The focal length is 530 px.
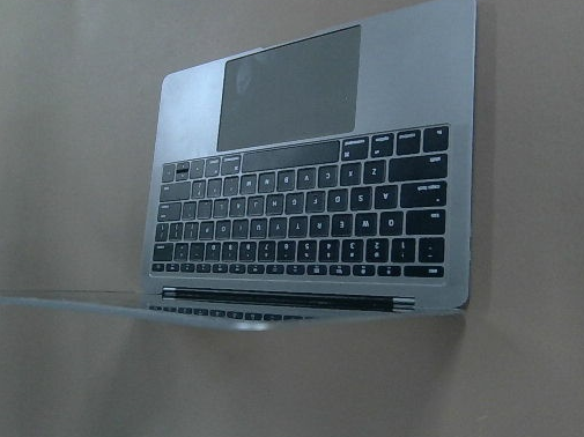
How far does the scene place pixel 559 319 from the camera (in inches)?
11.79

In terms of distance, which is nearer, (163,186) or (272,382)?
(272,382)

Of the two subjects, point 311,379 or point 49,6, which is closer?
point 311,379

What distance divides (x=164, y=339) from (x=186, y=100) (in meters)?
0.22

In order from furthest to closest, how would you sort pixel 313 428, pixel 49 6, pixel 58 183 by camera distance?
pixel 49 6 > pixel 58 183 > pixel 313 428

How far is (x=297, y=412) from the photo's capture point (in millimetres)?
385

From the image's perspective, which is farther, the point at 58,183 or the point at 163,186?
the point at 58,183

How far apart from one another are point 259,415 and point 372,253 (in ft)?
0.51

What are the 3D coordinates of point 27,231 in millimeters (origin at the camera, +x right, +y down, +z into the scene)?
(-317, 16, 642)

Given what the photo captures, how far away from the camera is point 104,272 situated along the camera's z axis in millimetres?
543

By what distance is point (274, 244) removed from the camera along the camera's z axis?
413 millimetres

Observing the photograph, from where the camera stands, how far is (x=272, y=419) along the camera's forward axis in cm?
39.6

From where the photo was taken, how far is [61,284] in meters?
0.58

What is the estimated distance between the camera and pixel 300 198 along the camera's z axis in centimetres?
40.7

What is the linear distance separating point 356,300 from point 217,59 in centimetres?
26.6

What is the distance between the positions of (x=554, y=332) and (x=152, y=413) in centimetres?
33.8

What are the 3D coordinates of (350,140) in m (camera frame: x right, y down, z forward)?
(0.043, -0.057, 0.391)

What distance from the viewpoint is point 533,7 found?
0.34m

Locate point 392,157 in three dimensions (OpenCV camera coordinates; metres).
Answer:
(0.069, -0.042, 0.369)

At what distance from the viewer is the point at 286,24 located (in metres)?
0.46

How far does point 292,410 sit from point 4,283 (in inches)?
17.47

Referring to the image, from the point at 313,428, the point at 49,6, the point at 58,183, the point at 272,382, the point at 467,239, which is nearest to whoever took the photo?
the point at 467,239

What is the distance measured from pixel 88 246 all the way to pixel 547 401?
455 millimetres
